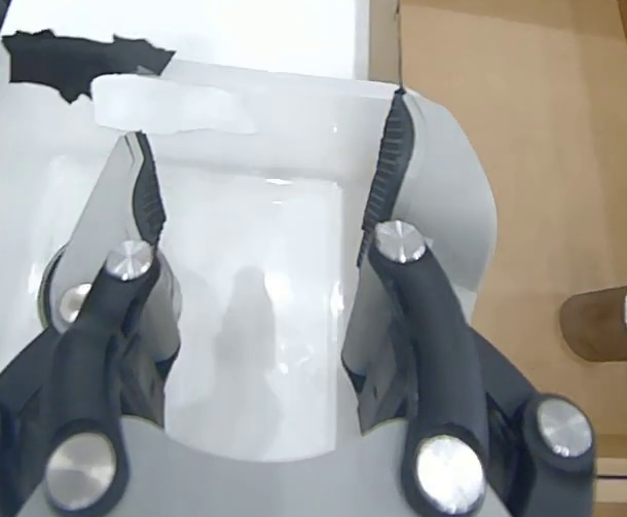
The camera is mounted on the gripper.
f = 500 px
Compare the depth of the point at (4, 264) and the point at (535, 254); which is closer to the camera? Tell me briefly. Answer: Closer: the point at (4, 264)
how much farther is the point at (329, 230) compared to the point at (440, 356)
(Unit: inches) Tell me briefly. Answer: It's 8.4 inches deeper.
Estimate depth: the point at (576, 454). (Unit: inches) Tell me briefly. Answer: Its depth is about 3.0 inches.
